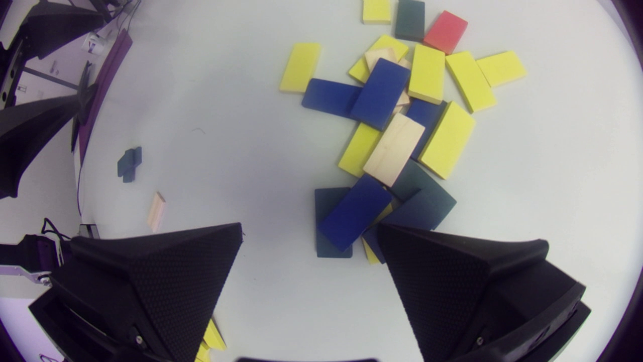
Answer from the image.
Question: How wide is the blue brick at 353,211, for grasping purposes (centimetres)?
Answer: ~2.1 cm

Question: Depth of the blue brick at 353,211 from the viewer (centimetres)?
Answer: ~12.4 cm

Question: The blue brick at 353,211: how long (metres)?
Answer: ~0.043 m

